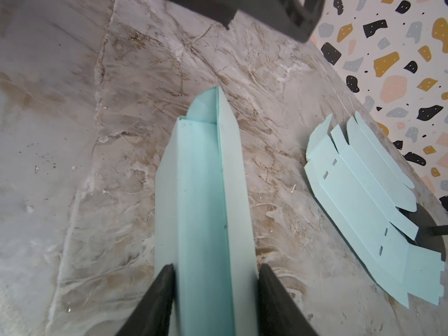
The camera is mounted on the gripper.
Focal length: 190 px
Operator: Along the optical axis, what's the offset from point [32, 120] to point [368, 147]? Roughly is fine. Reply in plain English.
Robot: By about 277 mm.
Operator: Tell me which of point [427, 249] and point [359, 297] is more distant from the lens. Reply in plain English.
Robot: point [427, 249]
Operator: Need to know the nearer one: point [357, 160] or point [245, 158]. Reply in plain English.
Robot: Point [245, 158] sits closer.
